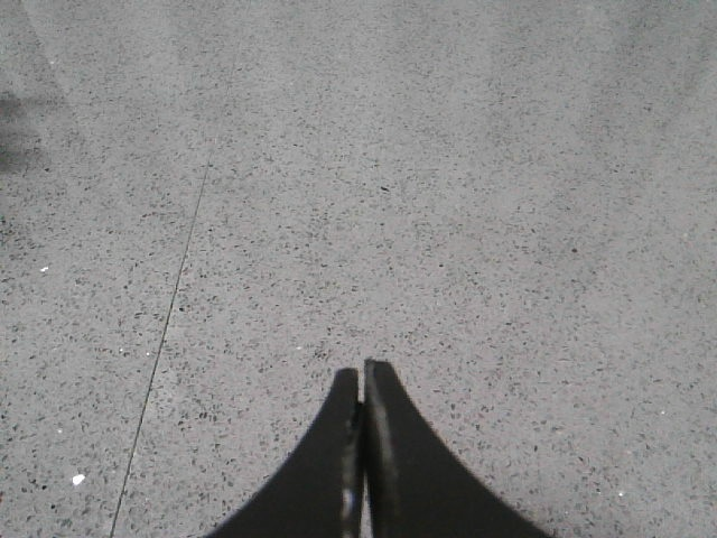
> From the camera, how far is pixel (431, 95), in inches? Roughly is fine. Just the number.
18
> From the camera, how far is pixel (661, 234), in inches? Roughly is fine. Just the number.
14
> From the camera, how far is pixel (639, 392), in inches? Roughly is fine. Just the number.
11
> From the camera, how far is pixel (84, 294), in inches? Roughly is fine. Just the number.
12
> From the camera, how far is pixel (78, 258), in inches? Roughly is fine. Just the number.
13
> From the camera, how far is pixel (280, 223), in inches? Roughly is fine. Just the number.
14
